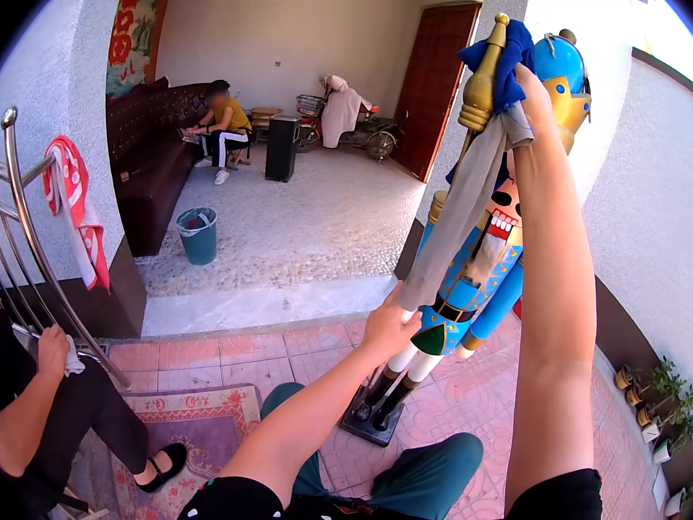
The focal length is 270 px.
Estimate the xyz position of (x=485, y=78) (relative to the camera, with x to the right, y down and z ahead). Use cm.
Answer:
(13.4, -18.2, 19.2)

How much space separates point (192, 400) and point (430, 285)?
966 mm

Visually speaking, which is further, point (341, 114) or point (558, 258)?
point (341, 114)

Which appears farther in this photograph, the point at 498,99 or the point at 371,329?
the point at 371,329

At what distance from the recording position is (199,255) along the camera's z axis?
128.5 cm

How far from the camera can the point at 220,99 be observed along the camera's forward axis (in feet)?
6.54

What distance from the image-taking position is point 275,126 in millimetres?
2056

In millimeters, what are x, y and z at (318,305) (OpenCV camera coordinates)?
(-138, 225, 1319)

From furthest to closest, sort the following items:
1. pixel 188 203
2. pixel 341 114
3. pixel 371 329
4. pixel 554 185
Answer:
pixel 341 114 > pixel 188 203 > pixel 371 329 > pixel 554 185

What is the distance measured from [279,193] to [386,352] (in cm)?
203.9

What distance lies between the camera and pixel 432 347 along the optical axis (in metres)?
0.52

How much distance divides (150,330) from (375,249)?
1450mm

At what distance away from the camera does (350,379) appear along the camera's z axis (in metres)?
0.37

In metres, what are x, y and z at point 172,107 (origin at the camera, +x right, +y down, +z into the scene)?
(-2.159, -1.898, 2.372)

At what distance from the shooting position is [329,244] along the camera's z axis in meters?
1.75

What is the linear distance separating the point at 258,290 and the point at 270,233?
1.766ft

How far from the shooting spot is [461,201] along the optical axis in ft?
0.83

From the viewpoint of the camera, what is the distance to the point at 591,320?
17.2cm

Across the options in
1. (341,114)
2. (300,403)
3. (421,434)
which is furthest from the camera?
(341,114)

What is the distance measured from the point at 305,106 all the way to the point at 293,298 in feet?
7.98

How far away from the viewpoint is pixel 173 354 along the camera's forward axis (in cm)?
91.7

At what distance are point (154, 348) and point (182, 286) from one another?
0.40 meters

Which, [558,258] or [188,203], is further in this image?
[188,203]
